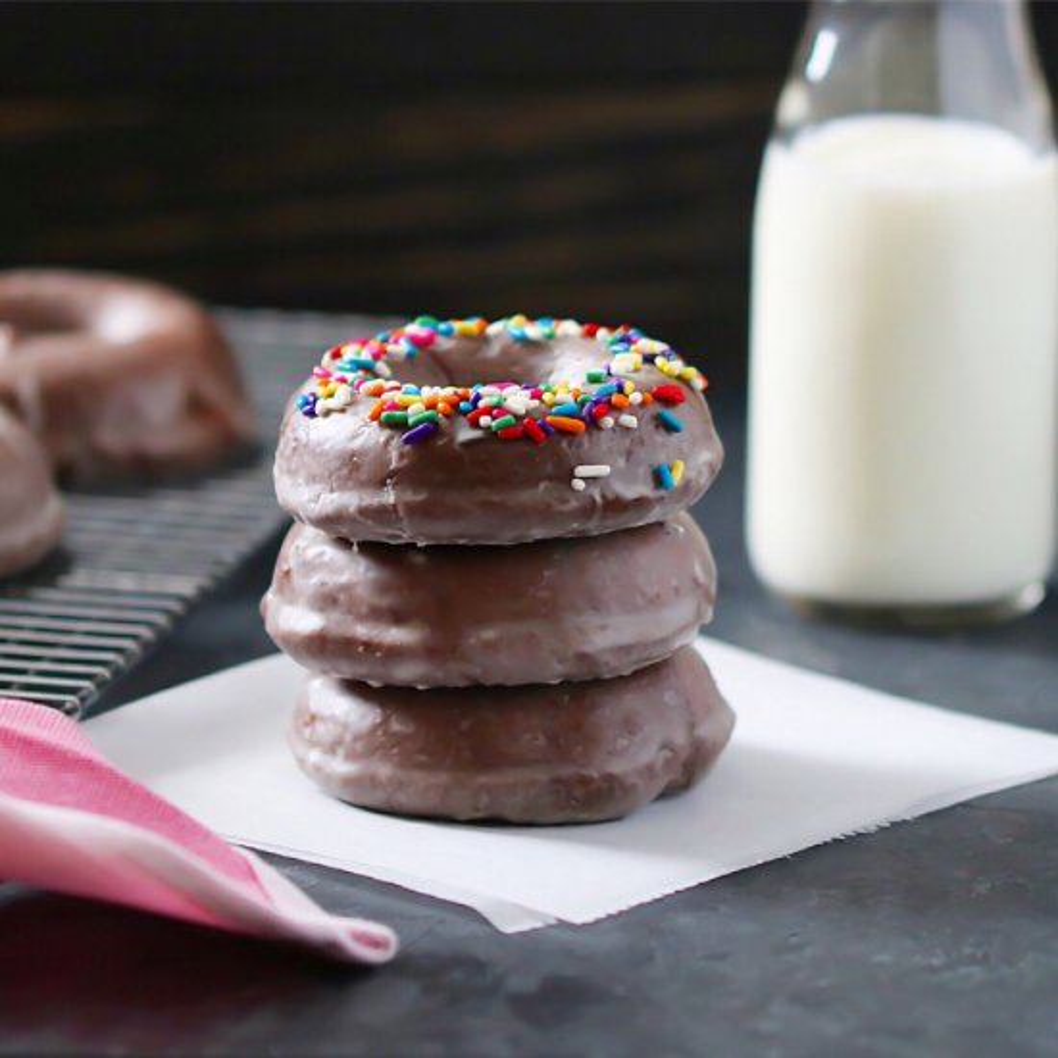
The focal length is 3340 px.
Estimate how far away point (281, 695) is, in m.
0.686
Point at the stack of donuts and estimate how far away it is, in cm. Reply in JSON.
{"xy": [499, 570], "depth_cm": 61.0}
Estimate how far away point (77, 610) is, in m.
0.719
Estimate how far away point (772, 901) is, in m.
0.590
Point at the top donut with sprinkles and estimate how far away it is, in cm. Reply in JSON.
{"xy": [501, 397], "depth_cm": 61.0}
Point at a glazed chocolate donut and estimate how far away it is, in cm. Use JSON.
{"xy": [489, 606], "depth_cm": 60.7}
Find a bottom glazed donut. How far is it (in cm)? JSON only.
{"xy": [514, 743], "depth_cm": 61.3}
